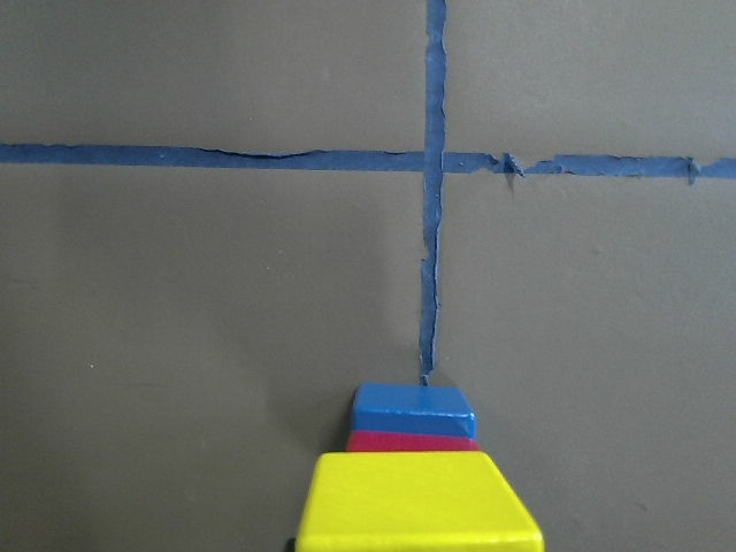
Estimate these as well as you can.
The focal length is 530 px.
- At what distance from the camera does pixel x=386, y=55 appear?
- It's about 0.262 m away.
- Quick one: depth of pixel x=375, y=94?
- 0.262 m, roughly.
- At what distance from the camera does pixel x=672, y=397 appear?
- Looks like 0.258 m.
- Say how far pixel x=386, y=55 is from pixel x=375, y=94.
- Estimated: 0.020 m.
- what depth is pixel x=522, y=510 at
- The camera is 0.126 m from pixel x=522, y=510.
- Need depth of pixel x=505, y=392 from the camera.
- Roughly 0.261 m from the viewpoint.
- What distance separates pixel x=158, y=451 from the camera?
- Approximately 0.268 m.
